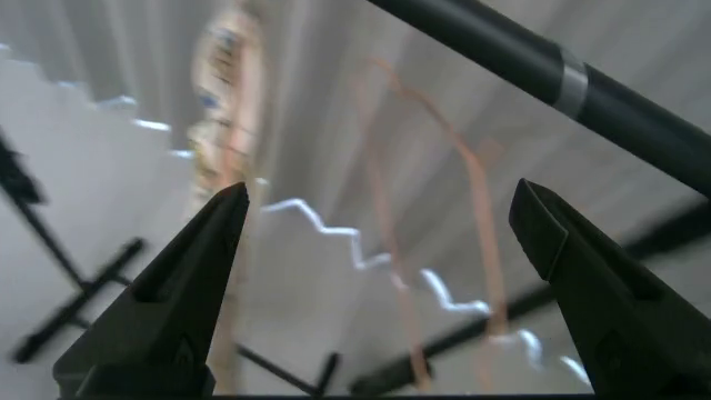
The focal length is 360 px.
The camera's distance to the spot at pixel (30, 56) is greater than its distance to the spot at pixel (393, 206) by 19.0 centimetres.
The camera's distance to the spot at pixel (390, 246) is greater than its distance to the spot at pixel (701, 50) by 73.4 centimetres.
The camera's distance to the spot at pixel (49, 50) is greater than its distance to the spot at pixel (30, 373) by 37.7 centimetres.
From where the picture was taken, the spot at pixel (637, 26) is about 56.8 centimetres away.
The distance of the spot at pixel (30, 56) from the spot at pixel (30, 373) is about 113.0 centimetres.
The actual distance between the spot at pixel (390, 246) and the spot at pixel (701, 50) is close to 93.5 centimetres.
